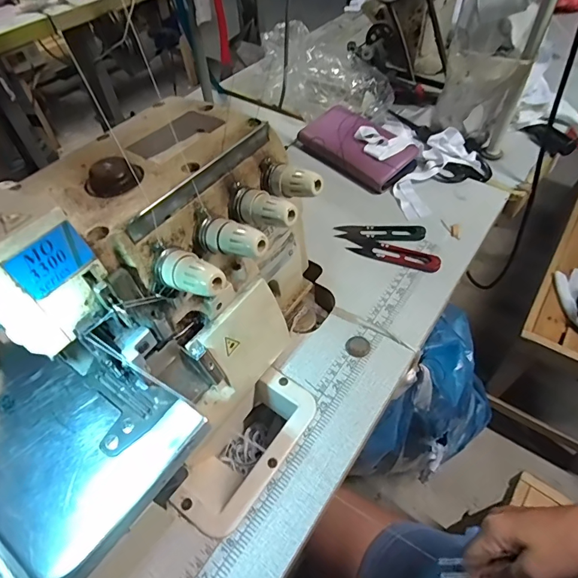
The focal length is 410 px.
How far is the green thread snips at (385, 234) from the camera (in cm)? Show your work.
Opposite edges: (335, 235), (425, 235)
True size ~ 10.5 cm
Size in pixels = 425 - 335 = 90 px
Distance from the camera = focal length * true size / size in pixels = 410 * 10.5 / 90 = 47.8 cm
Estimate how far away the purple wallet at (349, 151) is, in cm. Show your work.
Opposite edges: (310, 122), (404, 175)
True size ~ 14.9 cm
Size in pixels = sqrt((404 - 310)**2 + (175 - 122)**2) = 108 px
Distance from the camera = focal length * true size / size in pixels = 410 * 14.9 / 108 = 56.6 cm
